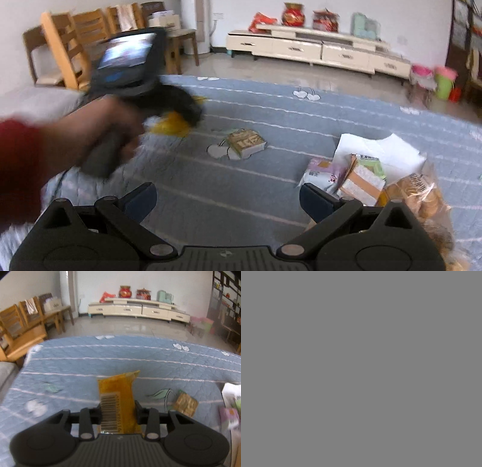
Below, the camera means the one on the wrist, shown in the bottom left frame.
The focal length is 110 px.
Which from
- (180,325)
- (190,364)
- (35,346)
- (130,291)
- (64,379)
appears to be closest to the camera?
(64,379)

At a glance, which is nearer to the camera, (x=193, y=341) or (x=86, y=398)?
(x=86, y=398)

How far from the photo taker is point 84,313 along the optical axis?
2.331 metres

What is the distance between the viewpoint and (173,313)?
1.938 meters

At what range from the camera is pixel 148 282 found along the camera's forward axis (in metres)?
1.710

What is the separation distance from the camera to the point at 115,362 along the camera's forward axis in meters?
0.276

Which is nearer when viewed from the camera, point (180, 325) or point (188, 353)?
point (188, 353)

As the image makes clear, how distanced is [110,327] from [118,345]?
1.628 metres

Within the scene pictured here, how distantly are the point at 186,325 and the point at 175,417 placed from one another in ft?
9.278

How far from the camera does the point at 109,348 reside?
1.055ft

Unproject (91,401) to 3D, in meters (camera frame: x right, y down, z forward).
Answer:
(-0.052, 0.044, 0.197)

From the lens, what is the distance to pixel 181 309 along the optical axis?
6.563 ft

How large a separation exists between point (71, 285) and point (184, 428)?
2803 millimetres

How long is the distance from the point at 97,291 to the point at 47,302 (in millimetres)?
1172

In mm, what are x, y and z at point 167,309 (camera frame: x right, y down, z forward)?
(987, -1404, 1915)

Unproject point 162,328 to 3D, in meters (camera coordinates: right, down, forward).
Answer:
(0.805, -0.923, 1.871)

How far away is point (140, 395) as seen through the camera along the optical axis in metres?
0.208

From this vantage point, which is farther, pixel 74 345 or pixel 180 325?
pixel 180 325

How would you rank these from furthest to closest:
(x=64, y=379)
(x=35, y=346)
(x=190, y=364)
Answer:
(x=35, y=346) → (x=190, y=364) → (x=64, y=379)

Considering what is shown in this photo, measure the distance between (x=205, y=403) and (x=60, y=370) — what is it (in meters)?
0.350

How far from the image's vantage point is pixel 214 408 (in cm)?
17.7

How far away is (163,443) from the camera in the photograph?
0.174ft

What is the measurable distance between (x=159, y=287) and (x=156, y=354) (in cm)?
246.4
